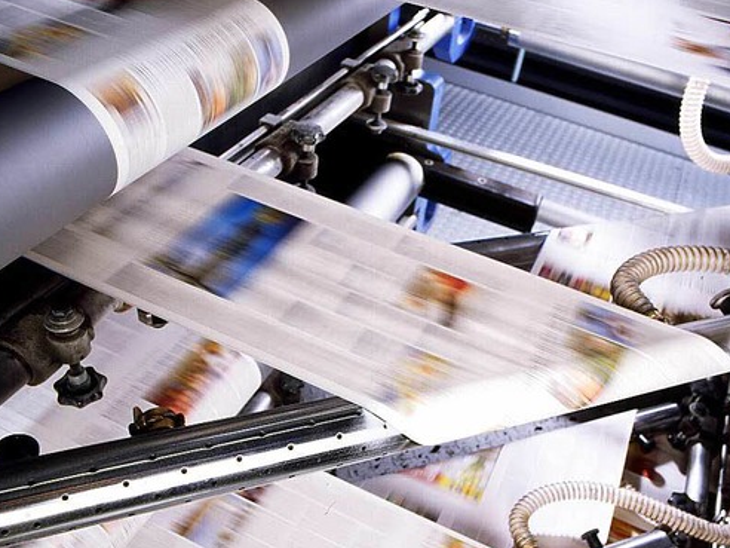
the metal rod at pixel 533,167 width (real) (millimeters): 33
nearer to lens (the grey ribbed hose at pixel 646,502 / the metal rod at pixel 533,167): grey ribbed hose
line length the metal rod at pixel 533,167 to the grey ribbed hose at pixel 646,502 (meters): 1.113
